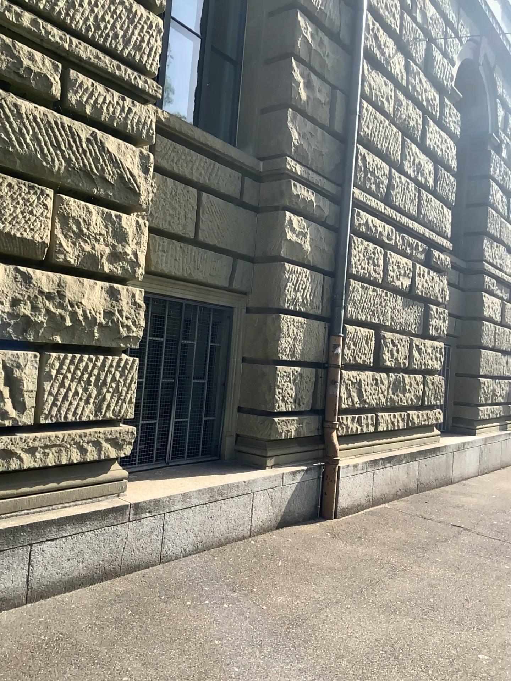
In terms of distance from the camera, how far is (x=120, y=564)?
12.8 feet

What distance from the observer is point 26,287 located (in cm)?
343

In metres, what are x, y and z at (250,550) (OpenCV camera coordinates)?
(-0.03, 1.77, 4.62)

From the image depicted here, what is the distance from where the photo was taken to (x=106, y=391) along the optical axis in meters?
3.94

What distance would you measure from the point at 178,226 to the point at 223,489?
89.8 inches

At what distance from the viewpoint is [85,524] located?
144 inches

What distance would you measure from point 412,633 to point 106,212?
336 cm

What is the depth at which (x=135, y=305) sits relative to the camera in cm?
412

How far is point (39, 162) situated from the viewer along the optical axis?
11.4 feet

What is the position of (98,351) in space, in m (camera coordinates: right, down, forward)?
(-1.06, 0.12, 3.88)

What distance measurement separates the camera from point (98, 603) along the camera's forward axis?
3.41m

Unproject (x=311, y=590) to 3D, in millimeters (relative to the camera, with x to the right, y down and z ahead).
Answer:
(393, 1778, 3924)

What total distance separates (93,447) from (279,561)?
5.64 ft

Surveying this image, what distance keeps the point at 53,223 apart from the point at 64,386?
1.03 meters

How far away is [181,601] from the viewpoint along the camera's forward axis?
3561mm

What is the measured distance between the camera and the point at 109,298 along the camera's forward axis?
3.93 m

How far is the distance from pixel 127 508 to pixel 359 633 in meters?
1.70
